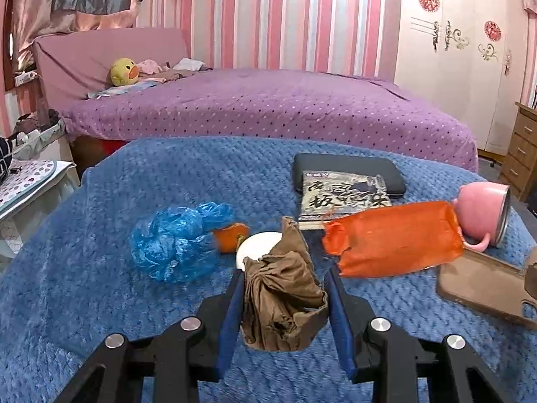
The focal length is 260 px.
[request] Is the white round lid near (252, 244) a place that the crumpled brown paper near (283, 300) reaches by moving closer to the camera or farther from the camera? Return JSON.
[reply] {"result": "farther"}
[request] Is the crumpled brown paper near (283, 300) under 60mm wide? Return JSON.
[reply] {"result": true}
